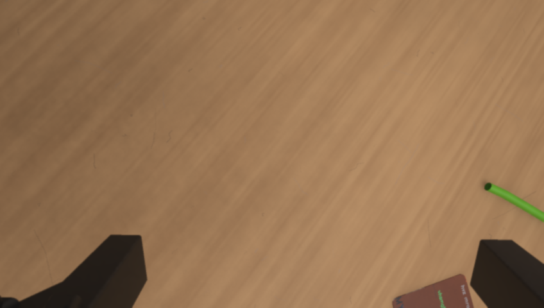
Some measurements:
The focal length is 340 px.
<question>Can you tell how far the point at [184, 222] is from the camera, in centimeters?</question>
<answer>18.5 centimeters</answer>
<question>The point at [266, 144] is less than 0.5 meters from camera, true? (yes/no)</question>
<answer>yes</answer>
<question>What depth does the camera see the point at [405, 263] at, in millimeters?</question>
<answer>210 millimeters</answer>
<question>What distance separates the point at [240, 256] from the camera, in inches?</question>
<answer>7.4 inches</answer>
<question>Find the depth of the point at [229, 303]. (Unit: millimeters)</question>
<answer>185 millimeters</answer>
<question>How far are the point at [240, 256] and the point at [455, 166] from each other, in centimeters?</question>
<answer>15.3 centimeters</answer>
